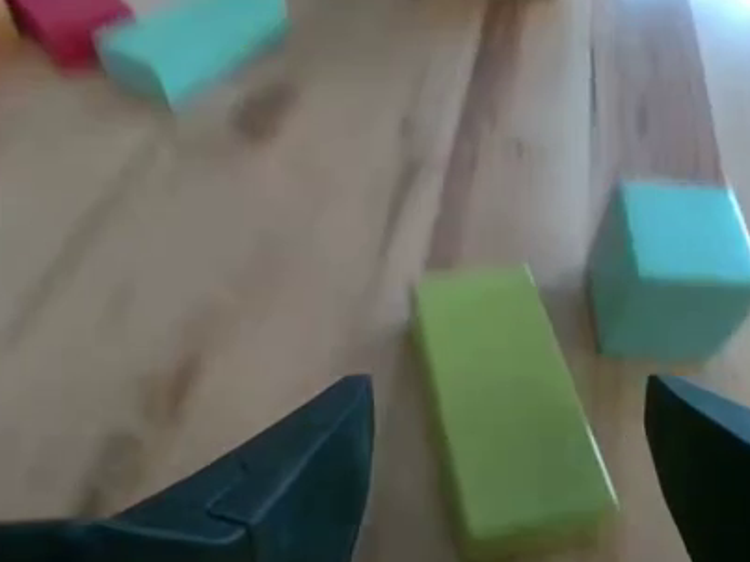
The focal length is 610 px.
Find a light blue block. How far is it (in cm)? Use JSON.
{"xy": [678, 285], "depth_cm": 12.9}
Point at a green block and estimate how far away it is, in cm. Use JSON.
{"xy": [533, 497], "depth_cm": 11.0}
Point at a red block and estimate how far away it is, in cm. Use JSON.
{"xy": [66, 4], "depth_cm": 20.7}
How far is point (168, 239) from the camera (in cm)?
16.5
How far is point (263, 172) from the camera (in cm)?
18.4
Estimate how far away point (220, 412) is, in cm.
13.5
